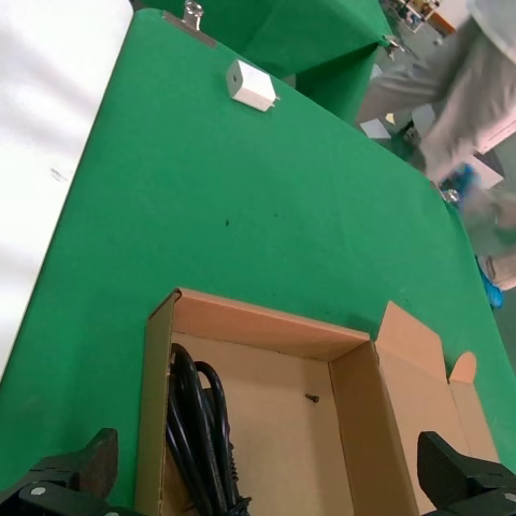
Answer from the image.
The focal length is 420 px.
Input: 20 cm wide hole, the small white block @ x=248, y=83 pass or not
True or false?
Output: True.
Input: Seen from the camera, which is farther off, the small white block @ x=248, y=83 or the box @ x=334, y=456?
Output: The small white block.
